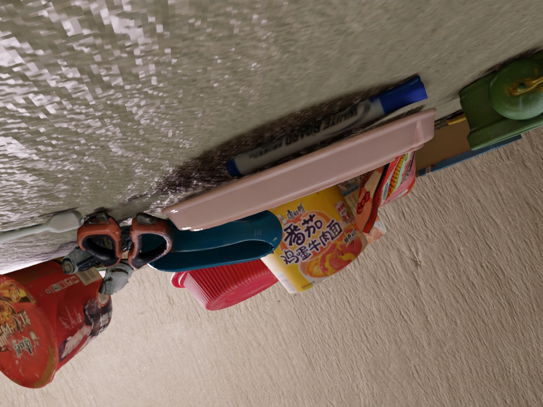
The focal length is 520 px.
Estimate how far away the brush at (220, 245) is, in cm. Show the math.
Edges: (142, 250), (282, 226)
Real size across the line of sight: about 14.0 cm
Apparent size = sqrt((282 - 142)^2 + (250 - 226)^2) = 142 px
Distance from the camera = focal length * real size / apparent size = 520 * 14.0 / 142 = 51.3 cm
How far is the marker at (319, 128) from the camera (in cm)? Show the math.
Edges: (226, 170), (423, 86)
Real size across the line of sight: about 15.1 cm
Apparent size = sqrt((423 - 226)^2 + (170 - 86)^2) = 214 px
Distance from the camera = focal length * real size / apparent size = 520 * 15.1 / 214 = 36.7 cm
